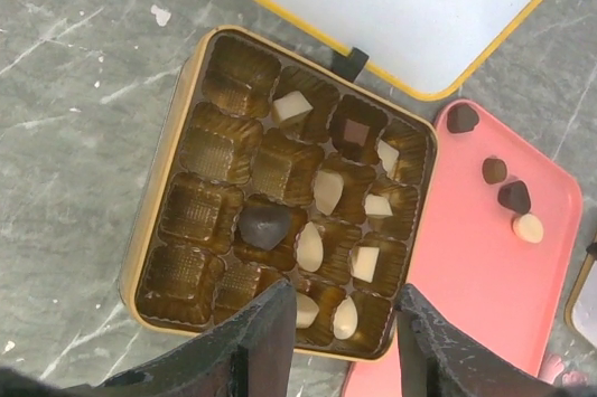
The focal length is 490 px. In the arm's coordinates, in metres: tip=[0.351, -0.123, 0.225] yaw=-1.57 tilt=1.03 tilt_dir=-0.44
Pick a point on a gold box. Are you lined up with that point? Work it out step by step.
Gold box: pixel (160, 202)
Where the gripper would land if it went straight down: (179, 259)
Error right in the image: about -0.021 m
Error up in the image: about 0.034 m
Image right, in the arm's axes = (cos(yaw), sin(yaw)) = (cos(-1.57), sin(-1.57)) = (0.001, -1.000)
Image up, in the arm's axes = (-sin(yaw), cos(yaw)) = (1.000, 0.001)
Move = error right * image right + error up * image up = -0.021 * (0.001, -1.000) + 0.034 * (1.000, 0.001) = (0.034, 0.021) m
Target = tip + move = (0.351, -0.123) + (0.034, 0.021) = (0.385, -0.102) m
Distance to move = sqrt(0.034^2 + 0.021^2) = 0.040 m
Lined up (within 0.02 m)? 0.040 >= 0.02, so no
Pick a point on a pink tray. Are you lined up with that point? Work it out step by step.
Pink tray: pixel (474, 298)
Where the gripper would land if it went straight down: (179, 259)
Error right in the image: about 0.273 m
Error up in the image: about -0.042 m
Image right, in the arm's axes = (cos(yaw), sin(yaw)) = (cos(-1.57), sin(-1.57)) = (0.001, -1.000)
Image up, in the arm's axes = (-sin(yaw), cos(yaw)) = (1.000, 0.001)
Move = error right * image right + error up * image up = 0.273 * (0.001, -1.000) + (-0.042) * (1.000, 0.001) = (-0.042, -0.273) m
Target = tip + move = (0.351, -0.123) + (-0.042, -0.273) = (0.309, -0.396) m
Distance to move = sqrt((-0.042)^2 + (-0.273)^2) = 0.276 m
Lined up (within 0.02 m)? 0.276 >= 0.02, so no
